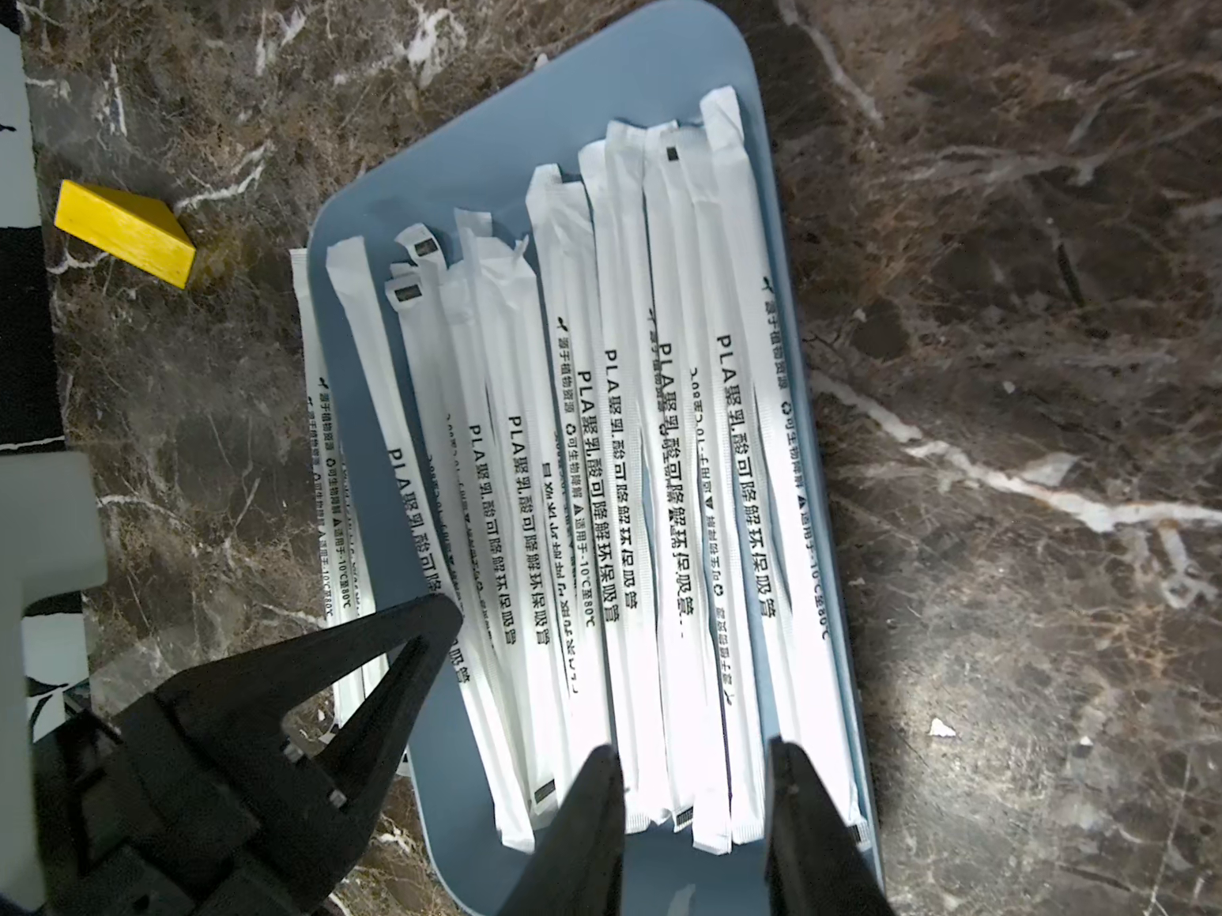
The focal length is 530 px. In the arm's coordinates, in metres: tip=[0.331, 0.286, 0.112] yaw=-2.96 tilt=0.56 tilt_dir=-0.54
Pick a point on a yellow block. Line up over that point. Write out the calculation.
Yellow block: at (119, 221)
Where the gripper would land: (808, 597)
Error right in the image ≈ -0.386 m
Error up in the image ≈ 0.150 m
Image right, in the arm's axes = (cos(yaw), sin(yaw)) = (cos(-2.96), sin(-2.96)) = (-0.984, -0.181)
Image up, in the arm's axes = (-sin(yaw), cos(yaw)) = (0.181, -0.984)
Move = error right · image right + error up · image up = -0.386 · (-0.984, -0.181) + 0.150 · (0.181, -0.984) = (0.407, -0.078) m
New position = tip + move = (0.331, 0.286) + (0.407, -0.078) = (0.738, 0.208) m
Length of the move = √(0.407² + (-0.078)²) = 0.414 m
Lined up before the move (within 0.02 m)? 0.414 ≥ 0.02, so no
